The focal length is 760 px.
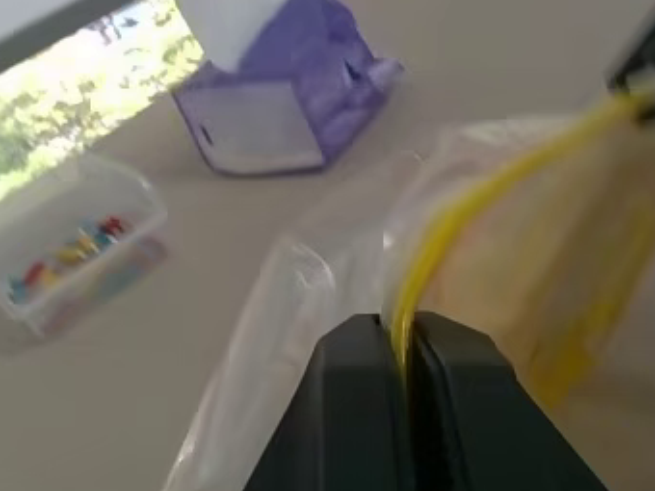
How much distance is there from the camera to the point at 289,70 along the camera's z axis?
15.62 inches

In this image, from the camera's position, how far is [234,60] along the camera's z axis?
41.0cm

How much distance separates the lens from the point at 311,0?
1.405ft

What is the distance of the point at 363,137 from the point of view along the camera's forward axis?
1.419 feet

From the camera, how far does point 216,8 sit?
40.5 cm

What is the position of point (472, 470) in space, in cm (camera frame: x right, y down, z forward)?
(1.3, 2.0, 6.5)

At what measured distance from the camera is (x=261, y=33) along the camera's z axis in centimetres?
41.4

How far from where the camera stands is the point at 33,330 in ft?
1.254

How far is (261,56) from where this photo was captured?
15.93 inches

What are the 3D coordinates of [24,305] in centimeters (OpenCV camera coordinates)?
(-15.0, 3.0, 37.4)

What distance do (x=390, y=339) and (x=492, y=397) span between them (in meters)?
0.017

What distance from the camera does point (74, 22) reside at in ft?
2.596

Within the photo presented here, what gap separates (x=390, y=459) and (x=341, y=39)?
38.2cm

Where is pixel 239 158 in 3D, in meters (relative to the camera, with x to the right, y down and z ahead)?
(-0.051, -0.050, 0.447)
